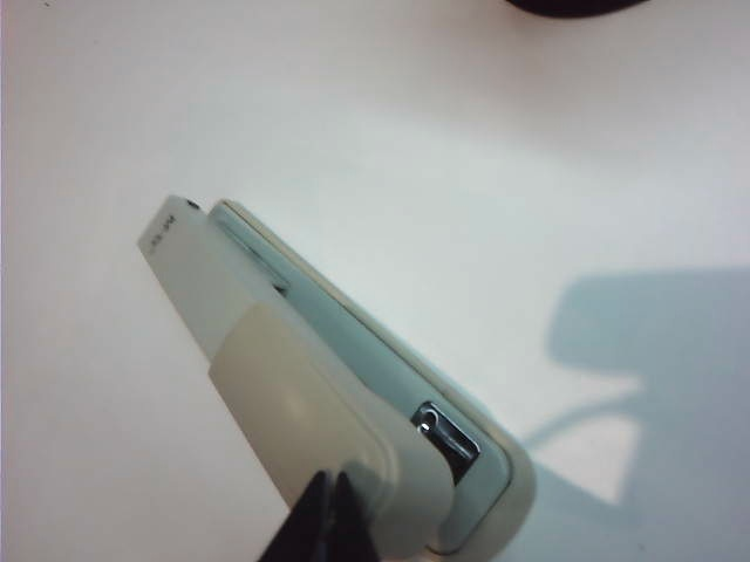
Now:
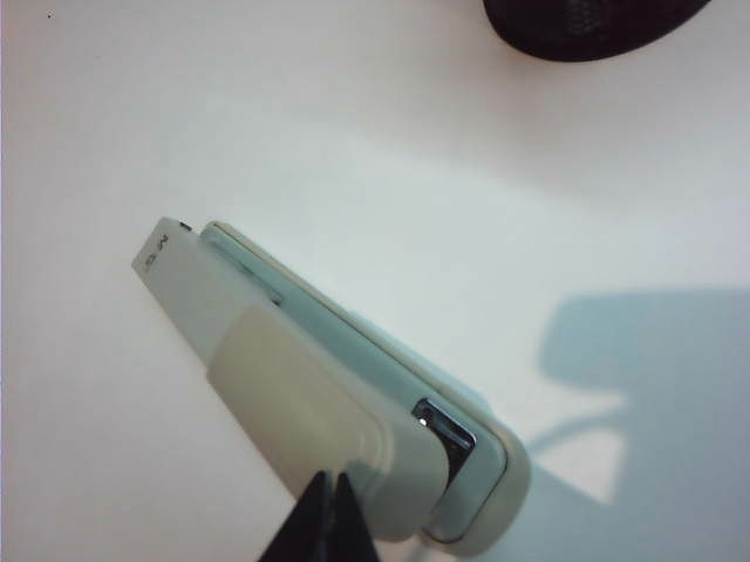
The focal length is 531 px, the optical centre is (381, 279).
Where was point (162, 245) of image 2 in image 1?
[168, 226]
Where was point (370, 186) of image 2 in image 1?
[376, 157]
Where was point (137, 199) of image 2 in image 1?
[142, 183]
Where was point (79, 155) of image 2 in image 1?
[82, 142]
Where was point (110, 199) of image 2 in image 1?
[115, 185]
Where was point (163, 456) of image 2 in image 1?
[177, 437]
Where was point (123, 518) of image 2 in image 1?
[140, 500]
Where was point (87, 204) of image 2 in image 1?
[92, 190]
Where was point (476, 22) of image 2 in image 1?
out of view
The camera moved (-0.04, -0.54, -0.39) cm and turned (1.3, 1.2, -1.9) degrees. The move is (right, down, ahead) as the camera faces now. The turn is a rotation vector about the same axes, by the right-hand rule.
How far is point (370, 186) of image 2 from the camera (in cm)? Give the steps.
In image 1: (376, 157)
Lens distortion: small
With the camera's turn undone = (376, 157) rotated by (-1.3, -1.2, 1.9) degrees = (369, 169)
Shift in y = 169 - 186 = -17 px
Pixels from centre = 169 - 279 = -110 px
Depth = (focal length · move down - pixels from centre · move ahead) / shift = (531 · (-0.54) - (-110) · (-0.39)) / (-17) = (-286.74 - 42.9) / (-17) = -329.64 / (-17) = 19.4 cm
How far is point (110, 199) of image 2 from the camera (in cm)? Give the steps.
In image 1: (115, 185)
Lens distortion: small
With the camera's turn undone = (115, 185) rotated by (-1.3, -1.2, 1.9) degrees = (105, 187)
Shift in y = 187 - 199 = -12 px
Pixels from centre = 187 - 279 = -92 px
Depth = (focal length · move down - pixels from centre · move ahead) / shift = (531 · (-0.54) - (-92) · (-0.39)) / (-12) = (-286.74 - 35.88) / (-12) = -322.62 / (-12) = 26.9 cm
